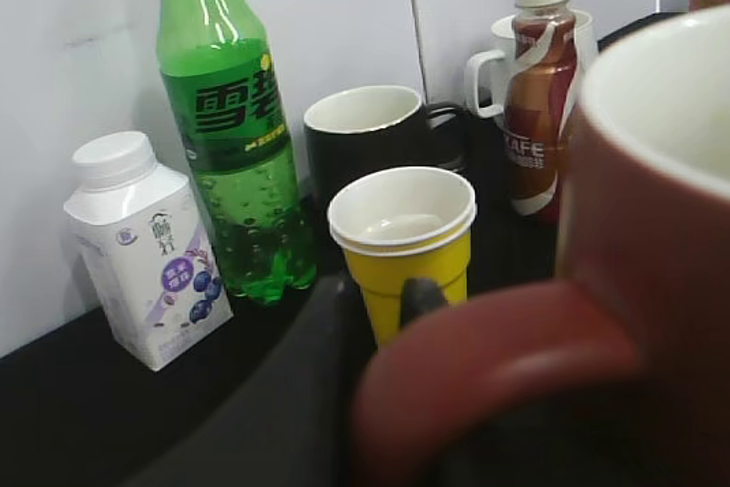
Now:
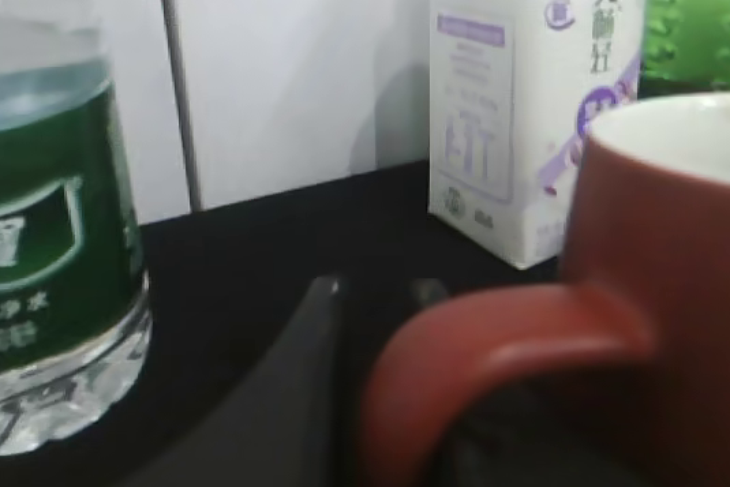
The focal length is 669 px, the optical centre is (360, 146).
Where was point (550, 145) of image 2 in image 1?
[148, 302]
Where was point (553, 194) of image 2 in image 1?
[161, 326]
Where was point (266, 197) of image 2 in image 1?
[7, 354]
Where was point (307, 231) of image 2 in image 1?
[29, 376]
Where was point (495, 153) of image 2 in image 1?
[123, 310]
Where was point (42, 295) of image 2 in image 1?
out of view
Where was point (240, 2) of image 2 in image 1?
out of view
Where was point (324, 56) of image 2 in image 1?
[23, 256]
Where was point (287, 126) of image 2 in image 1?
[9, 306]
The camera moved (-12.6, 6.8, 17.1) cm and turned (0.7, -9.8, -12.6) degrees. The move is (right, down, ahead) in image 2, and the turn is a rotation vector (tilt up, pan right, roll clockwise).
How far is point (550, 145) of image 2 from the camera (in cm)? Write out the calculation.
Match in image 1: (148, 302)
Lens distortion: small
Corrected for the turn = (148, 302) rotated by (-0.7, 9.8, 12.6) degrees = (239, 268)
Parallax in x = 239 − 550 = -311 px
Pixels from centre = 239 − 360 = -121 px
Depth = (focal length × move right − pixels from centre × move ahead) / parallax = (669 × (-12.6) − (-121) × 17.1) / (-311) = (-8429.4 − (-2069.1)) / (-311) = -6360.3 / (-311) = 20.5 cm
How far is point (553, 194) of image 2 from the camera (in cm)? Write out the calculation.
Match in image 1: (161, 326)
Lens distortion: small
Corrected for the turn = (161, 326) rotated by (-0.7, 9.8, 12.6) degrees = (246, 294)
Parallax in x = 246 − 553 = -307 px
Pixels from centre = 246 − 360 = -114 px
Depth = (focal length × move right − pixels from centre × move ahead) / parallax = (669 × (-12.6) − (-114) × 17.1) / (-307) = (-8429.4 − (-1949.4)) / (-307) = -6480 / (-307) = 21.1 cm
